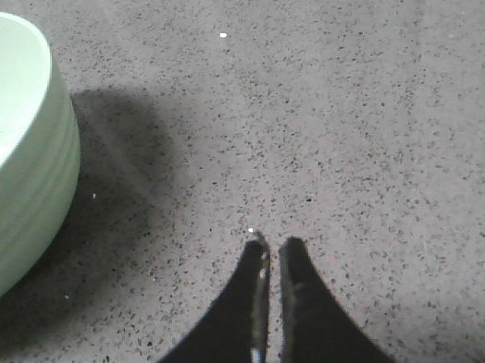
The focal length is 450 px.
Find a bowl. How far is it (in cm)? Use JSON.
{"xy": [23, 132], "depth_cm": 18.6}
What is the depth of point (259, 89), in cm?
32.3
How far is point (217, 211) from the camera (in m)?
0.260
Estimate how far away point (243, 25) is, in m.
0.379
